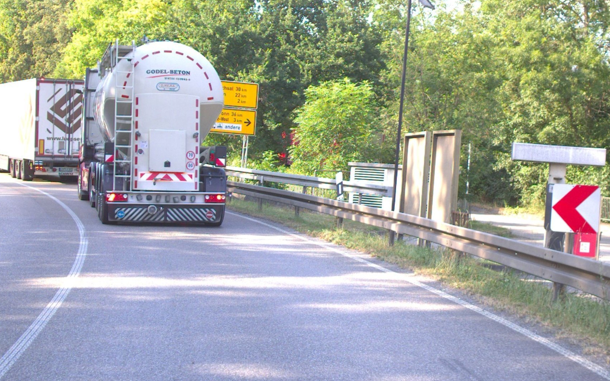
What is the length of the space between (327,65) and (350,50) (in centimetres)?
133

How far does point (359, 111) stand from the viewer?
44840 mm

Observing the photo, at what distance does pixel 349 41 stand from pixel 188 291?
4168cm

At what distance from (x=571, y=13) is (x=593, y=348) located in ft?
145

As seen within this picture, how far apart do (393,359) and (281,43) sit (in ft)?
150

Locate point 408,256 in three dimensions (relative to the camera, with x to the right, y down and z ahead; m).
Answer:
(1.55, 0.98, 18.29)

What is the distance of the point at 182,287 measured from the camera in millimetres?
13677

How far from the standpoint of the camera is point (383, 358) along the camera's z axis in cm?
935

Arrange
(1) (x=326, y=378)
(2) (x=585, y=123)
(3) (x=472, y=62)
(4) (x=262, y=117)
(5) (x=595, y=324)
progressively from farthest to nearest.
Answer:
(2) (x=585, y=123), (4) (x=262, y=117), (3) (x=472, y=62), (5) (x=595, y=324), (1) (x=326, y=378)

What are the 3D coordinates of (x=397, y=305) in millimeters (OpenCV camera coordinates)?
(943, 1175, 12561)

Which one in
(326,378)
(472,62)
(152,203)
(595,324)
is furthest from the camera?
(472,62)

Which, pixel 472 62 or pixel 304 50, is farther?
pixel 304 50

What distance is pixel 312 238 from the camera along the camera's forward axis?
74.5 feet

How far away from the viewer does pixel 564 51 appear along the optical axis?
46887mm

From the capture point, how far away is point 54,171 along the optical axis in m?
46.5

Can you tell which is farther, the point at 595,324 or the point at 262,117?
the point at 262,117

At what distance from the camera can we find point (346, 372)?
8.65 meters

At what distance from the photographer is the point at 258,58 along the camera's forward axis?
53698 mm

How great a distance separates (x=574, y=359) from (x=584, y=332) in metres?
1.30

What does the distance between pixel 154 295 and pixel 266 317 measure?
1929 millimetres

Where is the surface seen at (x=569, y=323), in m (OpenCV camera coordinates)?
(2.40, 1.20, 11.13)

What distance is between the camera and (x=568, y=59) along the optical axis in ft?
155

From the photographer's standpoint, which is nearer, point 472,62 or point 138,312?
point 138,312
